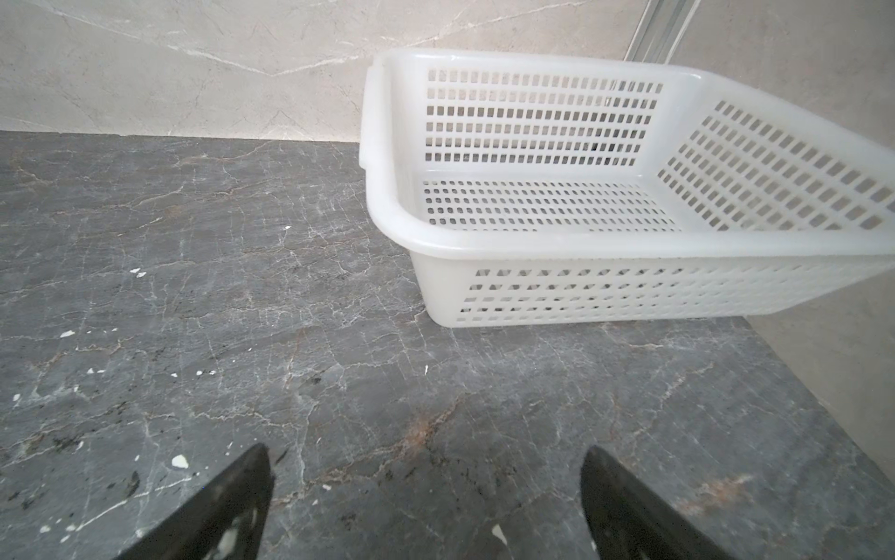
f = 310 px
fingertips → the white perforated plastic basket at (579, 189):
34 centimetres.
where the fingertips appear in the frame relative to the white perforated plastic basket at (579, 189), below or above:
Below.
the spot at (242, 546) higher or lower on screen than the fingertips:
Lower.
